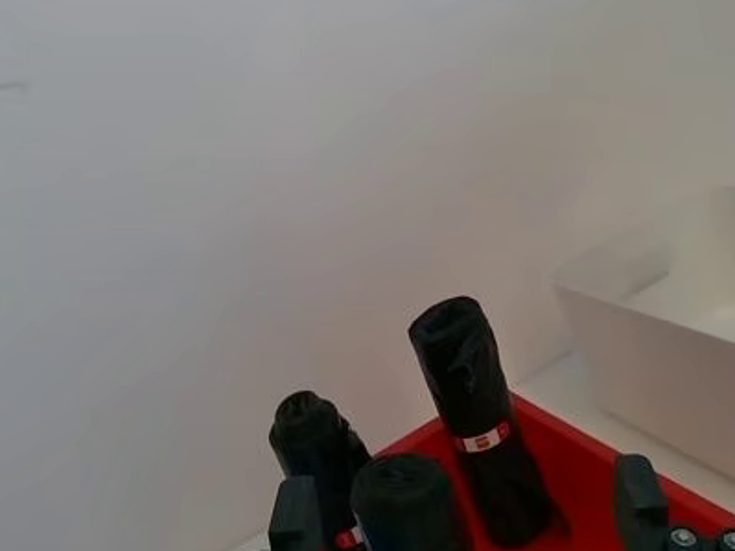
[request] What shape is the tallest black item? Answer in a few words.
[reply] A long cylinder
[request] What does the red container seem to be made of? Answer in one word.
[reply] Plastic
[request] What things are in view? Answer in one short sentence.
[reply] There are three black rolls, a red bin, a white container, a pale wall and the dark gripper fingers.
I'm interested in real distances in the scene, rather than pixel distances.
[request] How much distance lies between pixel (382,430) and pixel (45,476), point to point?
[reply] Estimated: 23.4 cm.
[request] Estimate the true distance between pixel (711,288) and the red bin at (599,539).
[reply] Straight line: 27.7 cm.
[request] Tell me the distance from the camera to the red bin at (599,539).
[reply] Looks like 41.8 cm.
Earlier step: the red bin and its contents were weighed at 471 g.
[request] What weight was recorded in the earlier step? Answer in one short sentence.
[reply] The recorded weight was 471 g.
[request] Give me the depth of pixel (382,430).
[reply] Estimated at 57.4 cm.
